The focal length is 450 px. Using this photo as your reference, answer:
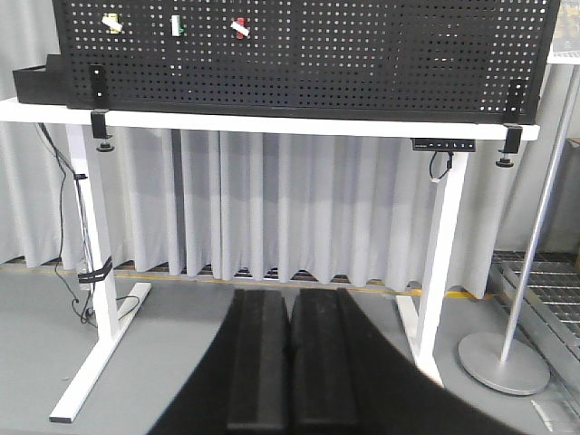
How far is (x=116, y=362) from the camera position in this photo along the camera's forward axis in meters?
1.47

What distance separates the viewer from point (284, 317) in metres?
0.10

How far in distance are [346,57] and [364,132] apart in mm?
157

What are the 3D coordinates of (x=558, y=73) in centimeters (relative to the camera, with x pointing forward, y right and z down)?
(156.8, 94.4, -45.0)

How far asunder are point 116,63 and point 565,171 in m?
1.73

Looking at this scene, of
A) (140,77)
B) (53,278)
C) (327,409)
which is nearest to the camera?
(327,409)

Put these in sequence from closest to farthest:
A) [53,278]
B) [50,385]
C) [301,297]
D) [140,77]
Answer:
[301,297] → [140,77] → [50,385] → [53,278]

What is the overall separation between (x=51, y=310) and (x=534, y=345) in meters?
1.75

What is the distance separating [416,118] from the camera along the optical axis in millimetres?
955

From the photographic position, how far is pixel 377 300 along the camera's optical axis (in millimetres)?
1842

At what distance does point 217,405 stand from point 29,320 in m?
1.84

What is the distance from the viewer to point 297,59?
36.06 inches

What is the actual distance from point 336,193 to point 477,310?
722 mm

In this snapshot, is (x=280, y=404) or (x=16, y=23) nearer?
(x=280, y=404)

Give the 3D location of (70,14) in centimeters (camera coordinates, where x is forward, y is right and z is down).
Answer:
(89.9, -43.6, -37.7)

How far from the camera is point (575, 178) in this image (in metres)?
1.83

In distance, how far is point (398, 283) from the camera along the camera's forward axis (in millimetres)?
1859

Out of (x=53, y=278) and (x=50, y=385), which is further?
(x=53, y=278)

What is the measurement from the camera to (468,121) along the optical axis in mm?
956

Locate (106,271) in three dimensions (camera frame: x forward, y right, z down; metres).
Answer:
(1.436, -0.581, 0.221)

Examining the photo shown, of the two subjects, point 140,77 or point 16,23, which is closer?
point 140,77

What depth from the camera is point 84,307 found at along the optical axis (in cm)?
166.0

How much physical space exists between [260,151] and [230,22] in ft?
2.67
